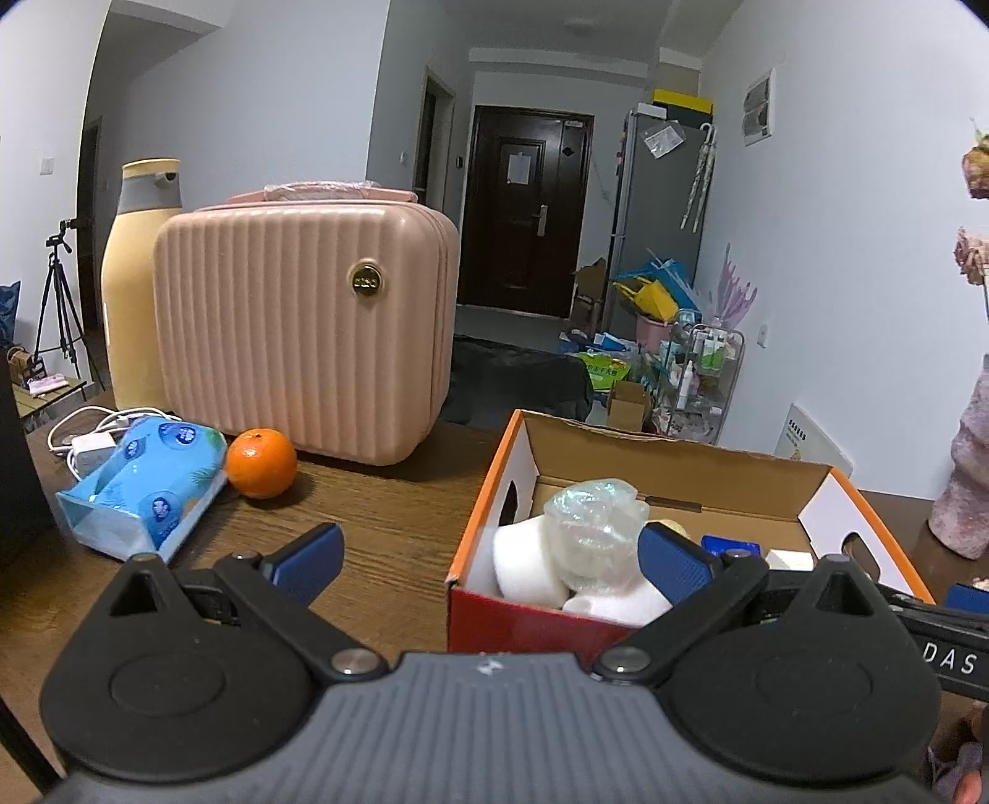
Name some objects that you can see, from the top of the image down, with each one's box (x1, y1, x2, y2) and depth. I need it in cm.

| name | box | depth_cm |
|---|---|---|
| gray refrigerator | [601, 105, 705, 339] | 248.5 |
| pink suitcase | [155, 184, 459, 465] | 35.6 |
| small brown cardboard box | [606, 380, 652, 433] | 202.6 |
| orange cardboard box | [446, 411, 933, 664] | 39.4 |
| blue tissue pack | [56, 416, 226, 563] | 27.6 |
| orange fruit | [224, 429, 297, 500] | 33.9 |
| crumpled plastic bag | [543, 479, 649, 594] | 23.7 |
| white paper roll | [493, 515, 569, 609] | 25.2 |
| blue tissue pack | [700, 535, 762, 556] | 32.0 |
| white paper roll | [562, 577, 672, 627] | 23.7 |

